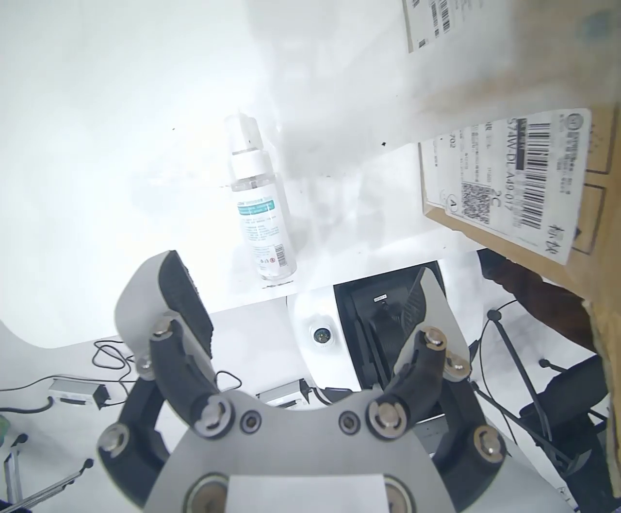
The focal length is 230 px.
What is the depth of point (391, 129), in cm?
20.8
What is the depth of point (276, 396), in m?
1.19
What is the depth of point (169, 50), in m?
0.17
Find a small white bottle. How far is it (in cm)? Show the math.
Location: (259, 203)
Endpoints: (237, 115), (280, 279)
Size in the image = sqrt((280 - 237)^2 + (279 - 115)^2) = 170 px
True size ≈ 14.4 cm
Distance from the camera = focal length * true size / size in the image = 230 * 14.4 / 170 = 19.5 cm
